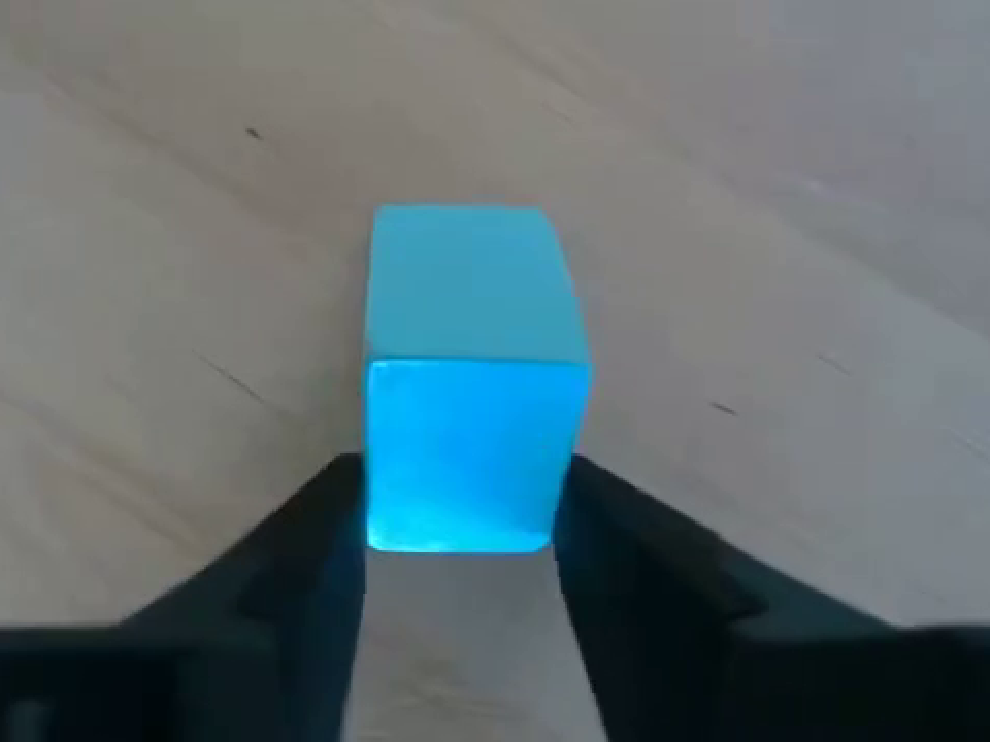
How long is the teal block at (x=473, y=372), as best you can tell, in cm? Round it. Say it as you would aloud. Six centimetres.
